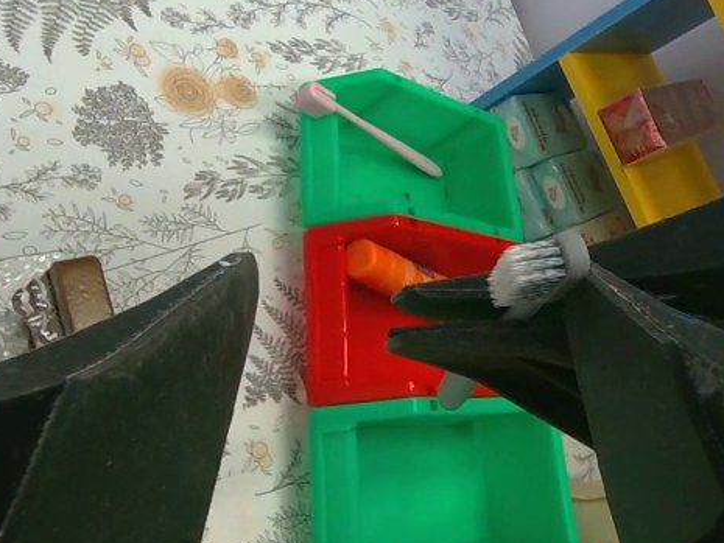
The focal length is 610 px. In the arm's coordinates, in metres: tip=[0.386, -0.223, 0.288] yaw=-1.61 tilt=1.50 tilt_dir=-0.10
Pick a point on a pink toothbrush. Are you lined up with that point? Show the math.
Pink toothbrush: at (313, 97)
Where the gripper would land if it went straight down: (78, 440)
Offset right in the picture ~ 0.071 m
Offset up in the picture ~ 0.235 m
Picture right, in the arm's axes = (cos(yaw), sin(yaw)) = (cos(-1.61), sin(-1.61)) = (-0.039, -0.999)
Picture up, in the arm's axes = (-sin(yaw), cos(yaw)) = (0.999, -0.039)
Move = offset right * picture right + offset up * picture up = 0.071 * (-0.039, -0.999) + 0.235 * (0.999, -0.039) = (0.232, -0.080) m
Goal = tip + move = (0.386, -0.223) + (0.232, -0.080) = (0.618, -0.303) m
Distance to move = sqrt(0.232**2 + (-0.080)**2) = 0.245 m
Lined up (within 0.02 m)? 0.245 >= 0.02, so no
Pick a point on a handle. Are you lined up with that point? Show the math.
Handle: at (411, 154)
Where the gripper would land if it went straight down: (78, 440)
Offset right in the picture ~ 0.191 m
Offset up in the picture ~ 0.264 m
Picture right, in the arm's axes = (cos(yaw), sin(yaw)) = (cos(-1.61), sin(-1.61)) = (-0.039, -0.999)
Picture up, in the arm's axes = (-sin(yaw), cos(yaw)) = (0.999, -0.039)
Move = offset right * picture right + offset up * picture up = 0.191 * (-0.039, -0.999) + 0.264 * (0.999, -0.039) = (0.256, -0.201) m
Goal = tip + move = (0.386, -0.223) + (0.256, -0.201) = (0.642, -0.424) m
Distance to move = sqrt(0.256**2 + (-0.201)**2) = 0.325 m
Lined up (within 0.02 m)? 0.325 >= 0.02, so no
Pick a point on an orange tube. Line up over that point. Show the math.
Orange tube: at (376, 266)
Where the gripper would land if it went straight down: (78, 440)
Offset right in the picture ~ 0.138 m
Offset up in the picture ~ 0.125 m
Picture right, in the arm's axes = (cos(yaw), sin(yaw)) = (cos(-1.61), sin(-1.61)) = (-0.039, -0.999)
Picture up, in the arm's axes = (-sin(yaw), cos(yaw)) = (0.999, -0.039)
Move = offset right * picture right + offset up * picture up = 0.138 * (-0.039, -0.999) + 0.125 * (0.999, -0.039) = (0.119, -0.143) m
Goal = tip + move = (0.386, -0.223) + (0.119, -0.143) = (0.505, -0.366) m
Distance to move = sqrt(0.119**2 + (-0.143)**2) = 0.186 m
Lined up to begin with (within 0.02 m)? 0.186 >= 0.02, so no
